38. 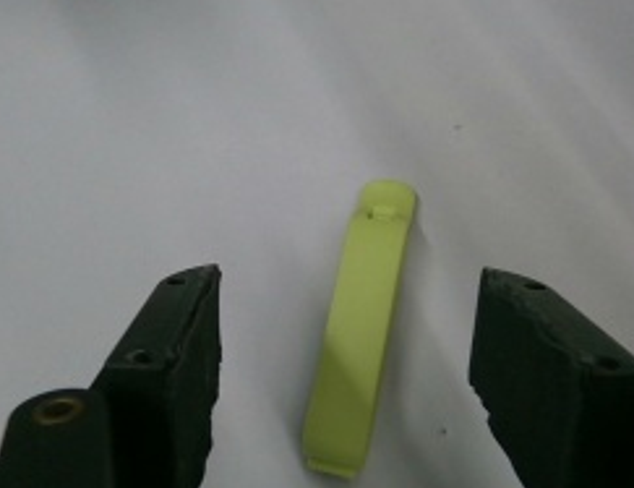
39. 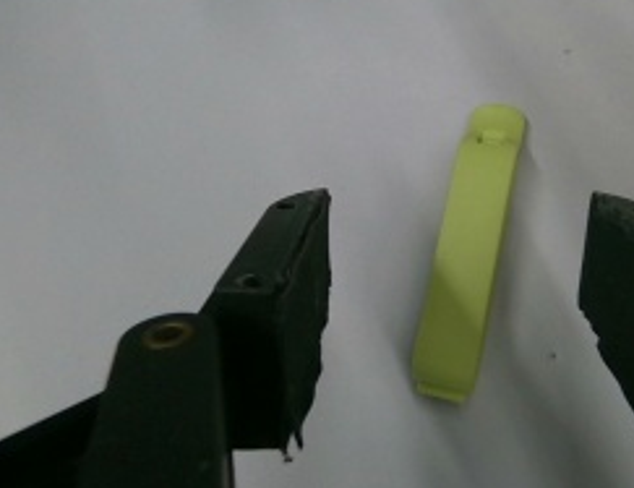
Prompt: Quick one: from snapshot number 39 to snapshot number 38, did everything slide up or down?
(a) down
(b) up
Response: a

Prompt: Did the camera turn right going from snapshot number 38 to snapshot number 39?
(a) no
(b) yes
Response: a

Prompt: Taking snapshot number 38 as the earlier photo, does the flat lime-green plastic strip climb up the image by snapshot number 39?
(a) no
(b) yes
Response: b

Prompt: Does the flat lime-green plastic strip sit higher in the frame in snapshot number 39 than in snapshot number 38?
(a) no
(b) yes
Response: b

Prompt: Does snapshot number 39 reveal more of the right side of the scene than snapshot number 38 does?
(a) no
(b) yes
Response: a

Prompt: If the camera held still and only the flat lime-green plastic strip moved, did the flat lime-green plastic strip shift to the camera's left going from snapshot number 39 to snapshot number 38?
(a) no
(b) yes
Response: b

